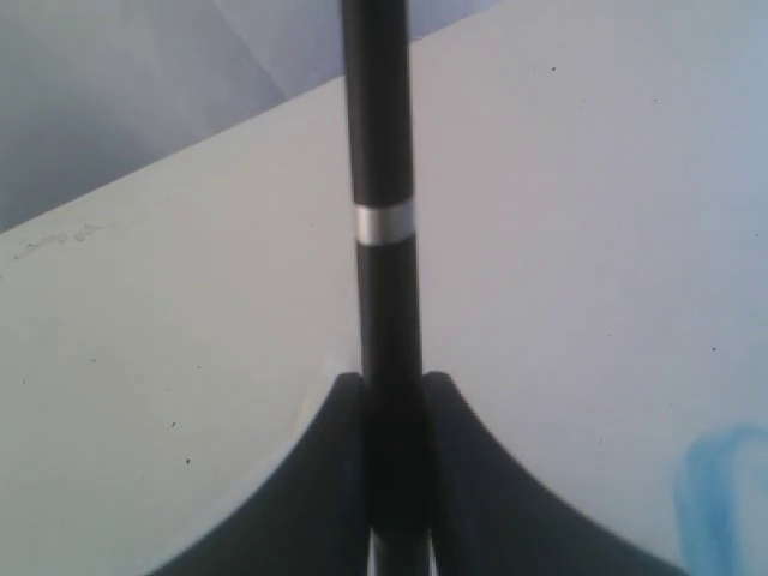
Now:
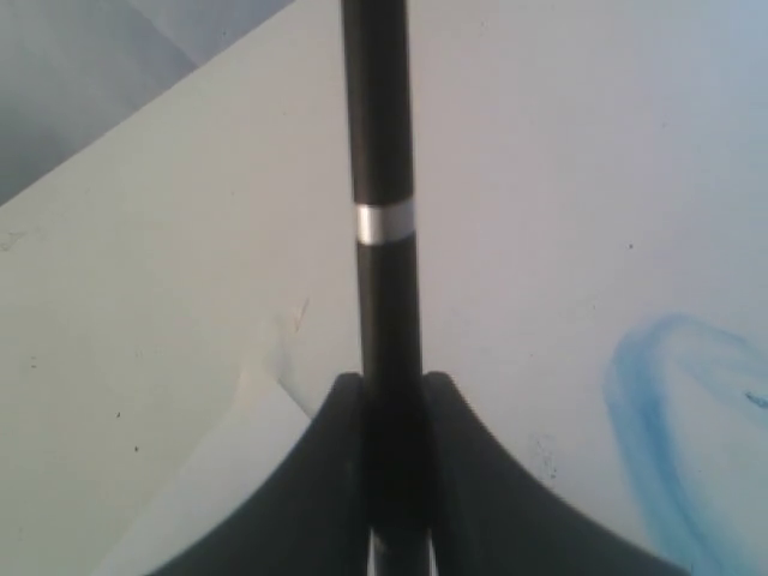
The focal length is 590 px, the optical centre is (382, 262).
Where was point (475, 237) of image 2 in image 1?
[554, 313]
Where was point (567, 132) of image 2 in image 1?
[657, 225]
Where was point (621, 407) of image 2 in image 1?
[688, 509]
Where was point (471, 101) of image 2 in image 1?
[562, 179]
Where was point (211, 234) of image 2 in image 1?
[289, 266]
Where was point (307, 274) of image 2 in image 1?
hidden
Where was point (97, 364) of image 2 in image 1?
[161, 374]
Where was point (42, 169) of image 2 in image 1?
[121, 172]
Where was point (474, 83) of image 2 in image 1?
[567, 162]
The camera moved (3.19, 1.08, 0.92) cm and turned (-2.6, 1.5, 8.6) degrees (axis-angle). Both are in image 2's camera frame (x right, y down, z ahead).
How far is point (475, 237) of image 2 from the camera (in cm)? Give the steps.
Match in image 1: (554, 313)
Lens distortion: small
With the camera's turn undone = (554, 313) rotated by (2.6, -1.5, -8.6) degrees = (541, 261)
Parallax in x = 541 - 475 = 66 px
Pixels from centre = 541 - 382 = 159 px
Depth = (focal length * move right - pixels from centre * move ahead) / parallax = (590 * 3.19 - 159 * 0.92) / 66 = (1882.1 - 146.28) / 66 = 1735.82 / 66 = 26.3 cm
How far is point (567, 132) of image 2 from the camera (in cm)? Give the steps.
Match in image 1: (657, 225)
Lens distortion: small
With the camera's turn undone = (657, 225) rotated by (2.6, -1.5, -8.6) degrees = (629, 159)
Parallax in x = 629 - 567 = 62 px
Pixels from centre = 629 - 382 = 247 px
Depth = (focal length * move right - pixels from centre * move ahead) / parallax = (590 * 3.19 - 247 * 0.92) / 62 = (1882.1 - 227.24) / 62 = 1654.86 / 62 = 26.7 cm
